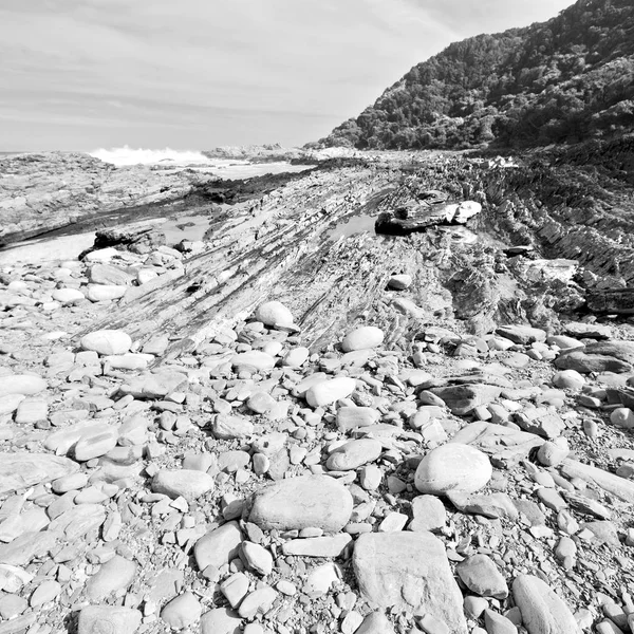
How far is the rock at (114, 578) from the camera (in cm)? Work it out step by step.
Edges: (86, 596), (134, 562)
Actual size ~ 33.3 cm
Apparent size = sqrt((134 - 86)**2 + (596 - 562)**2) = 59 px
Focal length ~ 400 px
Depth = focal length * actual size / apparent size = 400 * 33.3 / 59 = 225.8 cm
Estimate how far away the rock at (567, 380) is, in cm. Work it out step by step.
Edges: (553, 377), (585, 382)
Actual size ~ 33.8 cm
Apparent size = sqrt((585 - 553)**2 + (382 - 377)**2) = 32 px
Depth = focal length * actual size / apparent size = 400 * 33.8 / 32 = 422.5 cm
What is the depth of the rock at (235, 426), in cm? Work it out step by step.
Edges: (211, 426), (254, 428)
Actual size ~ 37.1 cm
Apparent size = sqrt((254 - 211)**2 + (428 - 426)**2) = 43 px
Depth = focal length * actual size / apparent size = 400 * 37.1 / 43 = 345.1 cm
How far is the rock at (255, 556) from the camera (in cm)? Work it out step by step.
Edges: (240, 547), (273, 567)
Actual size ~ 21.8 cm
Apparent size = sqrt((273 - 240)**2 + (567 - 547)**2) = 39 px
Depth = focal length * actual size / apparent size = 400 * 21.8 / 39 = 223.6 cm
